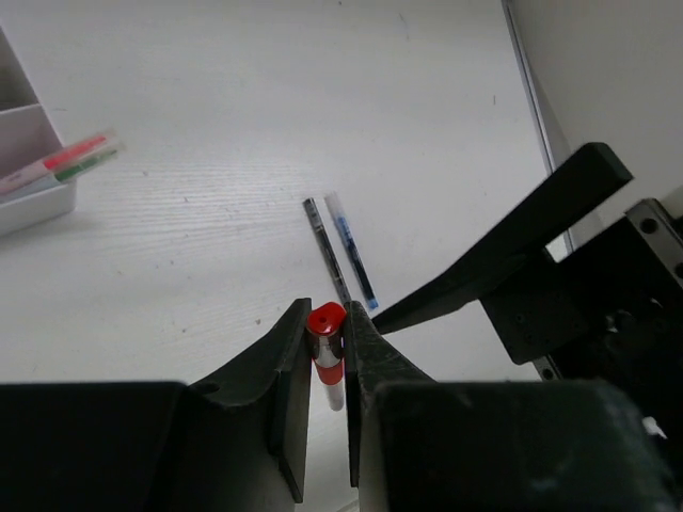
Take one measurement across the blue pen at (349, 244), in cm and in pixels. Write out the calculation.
Actual size ≈ 14.0 cm
Endpoints: (329, 194), (375, 307)
Size in pixels = √((375 - 329)² + (307 - 194)²) = 122 px
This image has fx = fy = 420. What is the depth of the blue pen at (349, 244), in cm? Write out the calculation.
Distance from the camera = focal length · actual size / size in pixels = 420 · 14.0 / 122 = 48.2 cm
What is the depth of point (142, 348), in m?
0.356
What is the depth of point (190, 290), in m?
0.384
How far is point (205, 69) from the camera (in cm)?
42.7
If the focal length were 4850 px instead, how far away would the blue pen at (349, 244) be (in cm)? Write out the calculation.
Distance from the camera = focal length · actual size / size in pixels = 4850 · 14.0 / 122 = 556.6 cm
